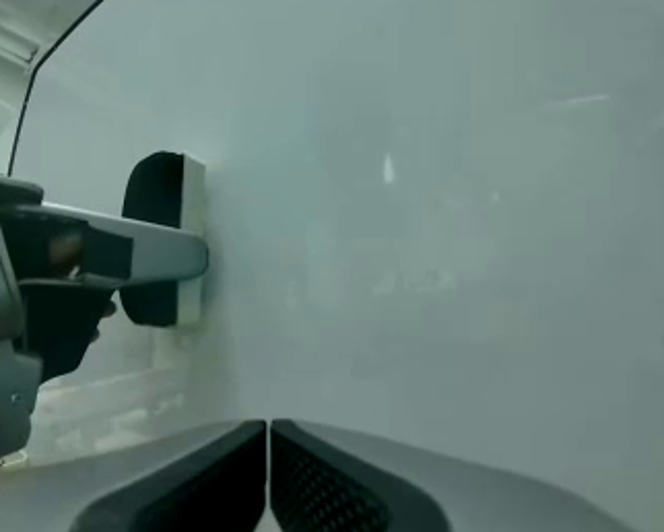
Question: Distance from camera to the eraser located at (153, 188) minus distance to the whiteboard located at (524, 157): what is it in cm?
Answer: The additional distance from the camera to the eraser located at (153, 188), beyond the whiteboard located at (524, 157), is 2.8 centimetres.

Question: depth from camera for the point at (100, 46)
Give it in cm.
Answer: From where the picture was taken, the point at (100, 46) is about 28.7 centimetres away.

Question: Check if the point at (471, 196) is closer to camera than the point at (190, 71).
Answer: Yes.

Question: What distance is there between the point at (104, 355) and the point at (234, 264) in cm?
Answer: From the point at (104, 355) to the point at (234, 264) it is 16.3 centimetres.

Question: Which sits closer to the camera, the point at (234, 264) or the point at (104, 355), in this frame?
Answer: Checking the point at (234, 264) against the point at (104, 355), the one with less depth is the point at (234, 264).

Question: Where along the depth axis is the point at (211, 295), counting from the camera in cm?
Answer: The z-distance from the camera to the point at (211, 295) is 19.1 centimetres.

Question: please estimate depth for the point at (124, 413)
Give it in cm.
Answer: The point at (124, 413) has a depth from the camera of 20.8 centimetres.

